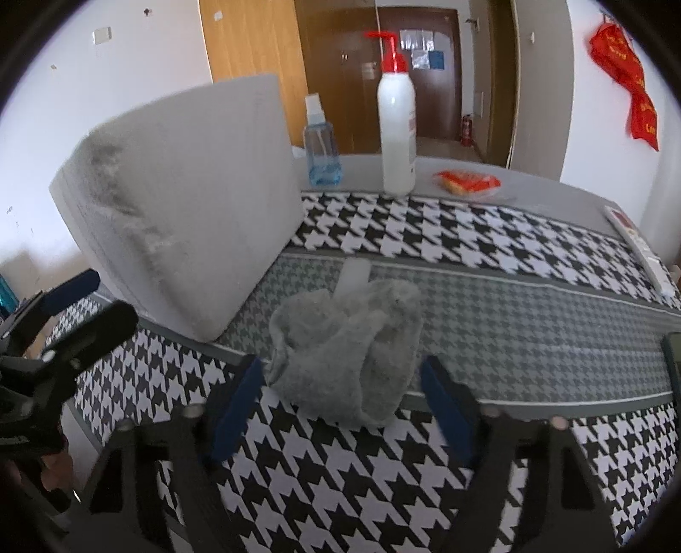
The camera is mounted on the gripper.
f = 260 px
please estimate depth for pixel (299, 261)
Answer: 0.216 m
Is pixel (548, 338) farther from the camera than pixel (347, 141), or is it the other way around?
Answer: pixel (347, 141)
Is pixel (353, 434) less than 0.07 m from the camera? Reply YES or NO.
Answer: NO
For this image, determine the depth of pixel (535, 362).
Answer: 0.124 m
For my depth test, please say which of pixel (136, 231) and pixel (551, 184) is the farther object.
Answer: pixel (551, 184)
